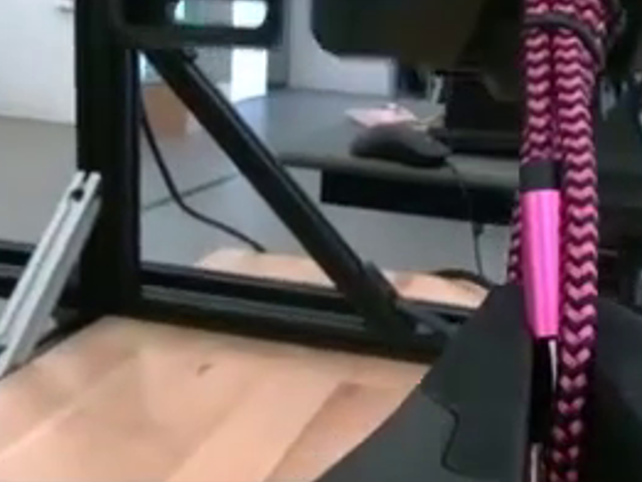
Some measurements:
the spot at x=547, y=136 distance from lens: 9 cm
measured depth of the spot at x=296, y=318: 58 cm
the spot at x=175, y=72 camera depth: 55 cm
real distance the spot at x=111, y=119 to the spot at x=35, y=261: 11 cm
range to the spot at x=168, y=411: 50 cm
